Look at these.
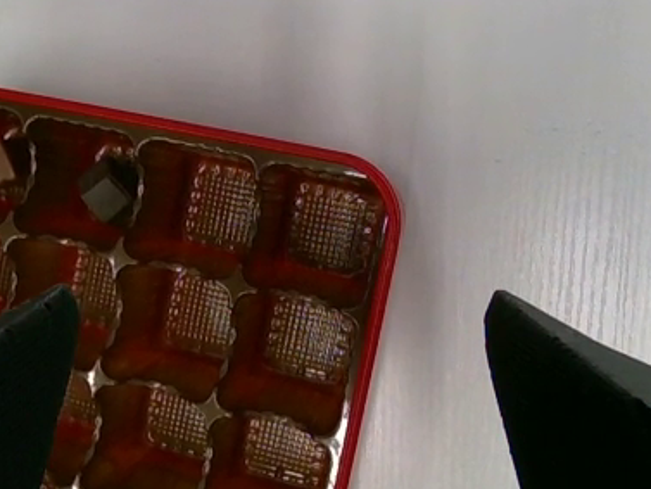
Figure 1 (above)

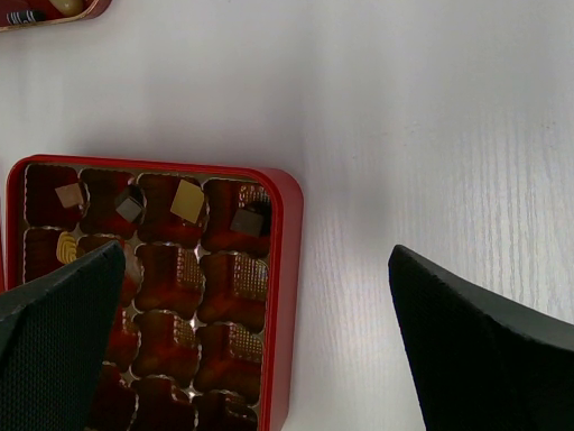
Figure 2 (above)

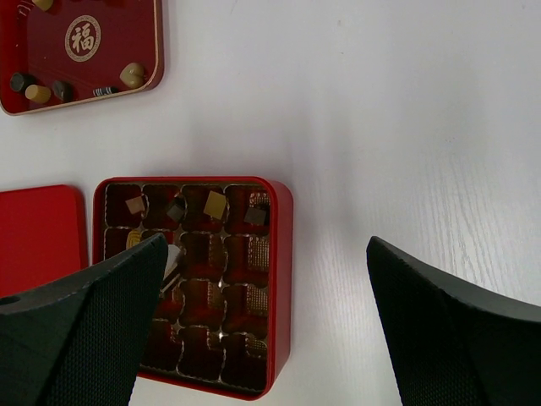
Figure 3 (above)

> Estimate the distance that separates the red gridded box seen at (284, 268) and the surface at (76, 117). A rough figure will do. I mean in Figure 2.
It's about 20 centimeters.
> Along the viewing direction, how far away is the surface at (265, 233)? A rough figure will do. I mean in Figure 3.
Roughly 30 centimeters.
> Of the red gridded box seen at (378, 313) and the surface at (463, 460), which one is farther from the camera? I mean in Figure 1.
I'd go with the surface at (463, 460).
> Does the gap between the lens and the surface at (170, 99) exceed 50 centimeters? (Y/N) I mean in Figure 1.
N.
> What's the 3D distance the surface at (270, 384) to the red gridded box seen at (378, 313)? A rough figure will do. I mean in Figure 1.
About 6 centimeters apart.
